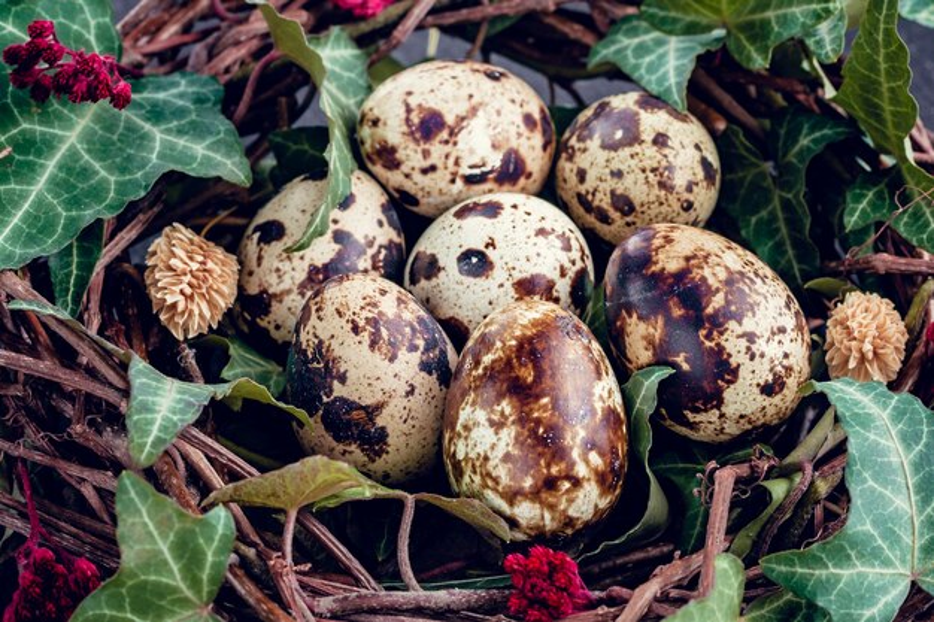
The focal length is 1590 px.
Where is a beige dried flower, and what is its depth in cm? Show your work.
Position in the image: (190, 281)
Edge pixels: (176, 222), (200, 333)
Span in pixels = sqrt((200 - 176)^2 + (333 - 222)^2) = 114 px
Real span ≈ 1.8 cm
Depth = focal length * real span / span in pixels = 1590 * 1.8 / 114 = 25.1 cm
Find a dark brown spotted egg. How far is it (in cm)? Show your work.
Position in the image: (536, 422)
Edge pixels: (518, 303), (554, 536)
Span in pixels = sqrt((554 - 518)^2 + (536 - 303)^2) = 236 px
Real span ≈ 3.3 cm
Depth = focal length * real span / span in pixels = 1590 * 3.3 / 236 = 22.2 cm
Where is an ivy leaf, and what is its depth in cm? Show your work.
Position in the image: (339, 491)
Edge pixels: (208, 497), (506, 524)
Span in pixels = sqrt((506 - 208)^2 + (524 - 497)^2) = 299 px
Real span ≈ 4.0 cm
Depth = focal length * real span / span in pixels = 1590 * 4.0 / 299 = 21.3 cm
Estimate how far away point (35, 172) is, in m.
0.24
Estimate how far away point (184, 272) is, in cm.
24.6
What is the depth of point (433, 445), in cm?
24.1
